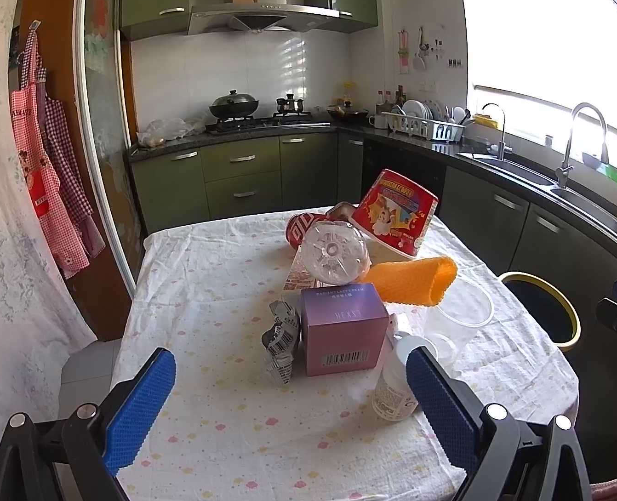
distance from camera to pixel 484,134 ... 50 in
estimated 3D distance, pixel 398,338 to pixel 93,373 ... 52 in
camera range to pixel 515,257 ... 32 in
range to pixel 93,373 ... 36 in
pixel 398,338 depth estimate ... 12 in
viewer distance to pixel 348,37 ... 74 in
